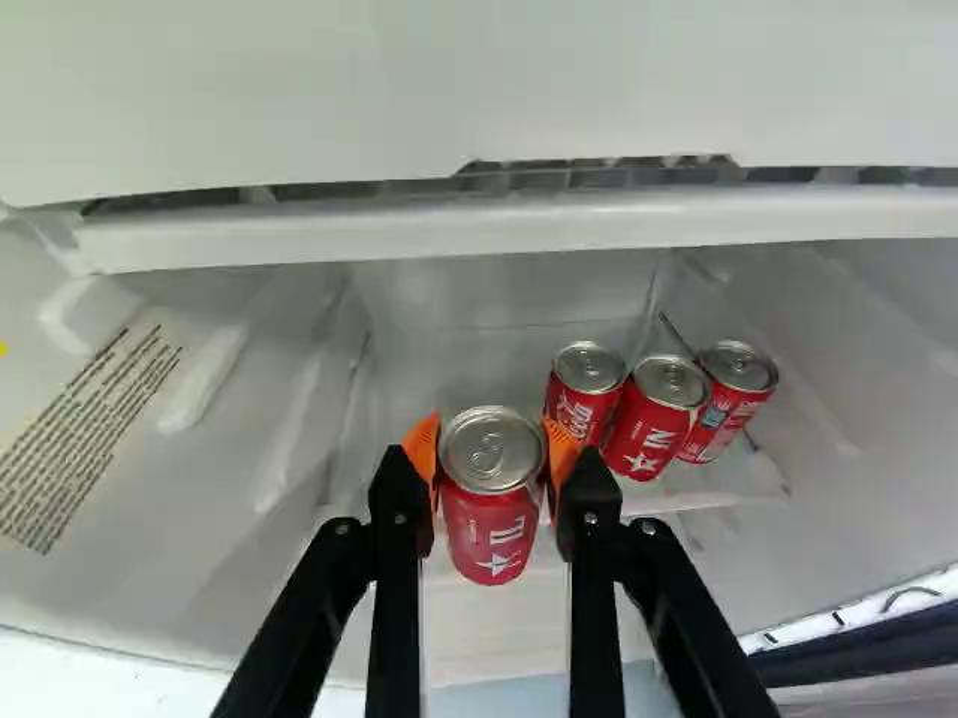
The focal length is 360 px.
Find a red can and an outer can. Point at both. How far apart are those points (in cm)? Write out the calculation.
Red can: pixel (493, 516), depth ≈ 16.4 cm
Outer can: pixel (729, 403), depth ≈ 25.7 cm
Offset in the image plane ≈ 17.7 cm
Depth offset = 25.7 − 16.4 = 9.3 cm
Total distance = √(offset in the image plane² + depth offset²) = √(17.7² + 9.3²) = 20.0 cm
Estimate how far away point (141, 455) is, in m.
0.14
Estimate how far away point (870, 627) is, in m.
0.24
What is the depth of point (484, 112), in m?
0.09
